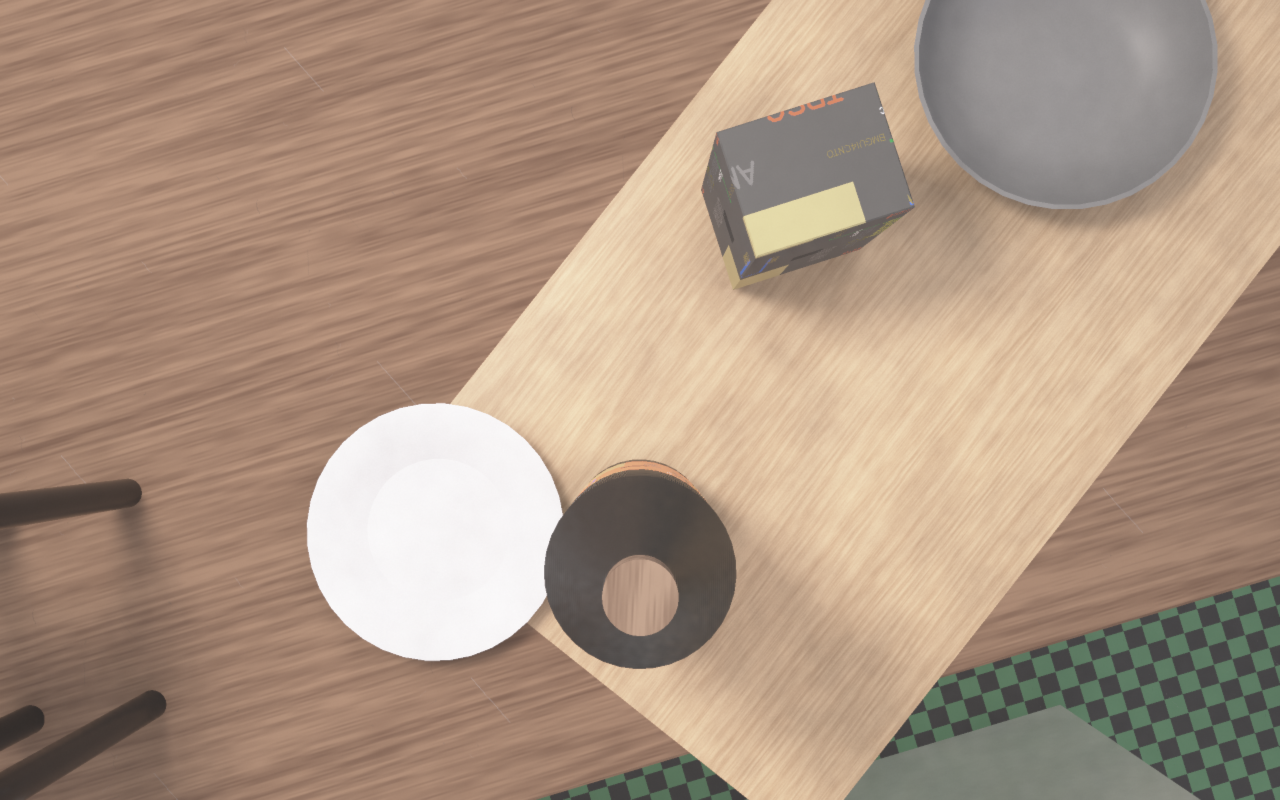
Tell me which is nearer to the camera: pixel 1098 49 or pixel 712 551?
pixel 712 551

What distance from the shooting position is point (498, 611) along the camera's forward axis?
0.78 metres

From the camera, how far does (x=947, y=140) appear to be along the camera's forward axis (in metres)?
0.76

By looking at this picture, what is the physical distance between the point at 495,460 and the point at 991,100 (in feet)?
1.30

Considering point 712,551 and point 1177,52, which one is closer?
point 712,551

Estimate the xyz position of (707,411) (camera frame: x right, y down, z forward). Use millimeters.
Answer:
(44, 7, 790)

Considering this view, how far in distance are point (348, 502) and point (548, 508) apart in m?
0.13

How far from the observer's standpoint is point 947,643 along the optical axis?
787 millimetres

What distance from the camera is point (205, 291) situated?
2.596 feet

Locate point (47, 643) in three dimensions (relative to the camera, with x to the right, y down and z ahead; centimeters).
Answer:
(-38.3, 15.7, 78.8)

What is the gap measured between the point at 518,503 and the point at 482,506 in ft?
0.08

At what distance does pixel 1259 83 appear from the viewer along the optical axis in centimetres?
79.3

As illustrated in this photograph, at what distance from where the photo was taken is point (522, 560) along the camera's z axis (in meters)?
0.78

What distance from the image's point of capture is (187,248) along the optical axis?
792mm

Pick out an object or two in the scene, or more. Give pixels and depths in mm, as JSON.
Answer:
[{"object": "box", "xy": [804, 185], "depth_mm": 631}, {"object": "bottle", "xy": [640, 567], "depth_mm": 478}]

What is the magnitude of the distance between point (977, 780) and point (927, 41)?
1.05 m

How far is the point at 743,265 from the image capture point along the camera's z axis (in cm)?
69.6

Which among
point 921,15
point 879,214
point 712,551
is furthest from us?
point 921,15
